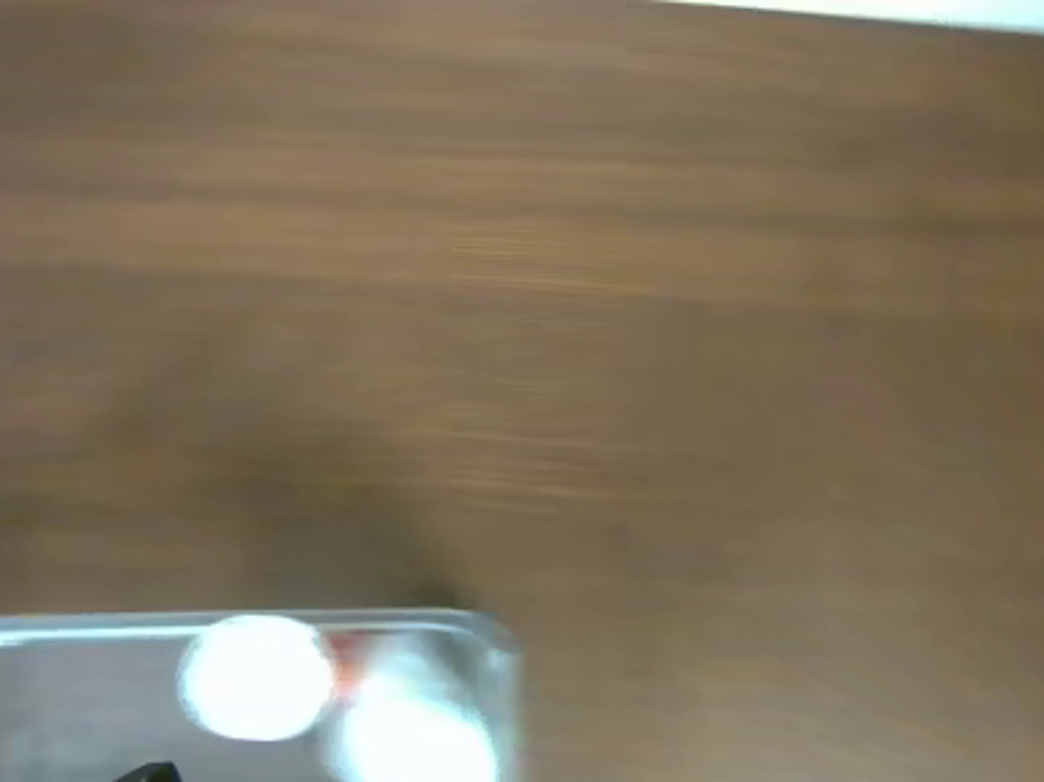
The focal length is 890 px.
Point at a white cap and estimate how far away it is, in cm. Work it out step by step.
Pixel: (258, 665)
Opposite edges: (256, 616), (256, 739)
Apparent span = 739 - 616 = 123 px
True span: about 3.5 cm
Distance = focal length * true span / apparent span = 890 * 3.5 / 123 = 25.3 cm
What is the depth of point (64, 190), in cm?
40.5
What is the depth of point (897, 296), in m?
0.422
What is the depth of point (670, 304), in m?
0.415
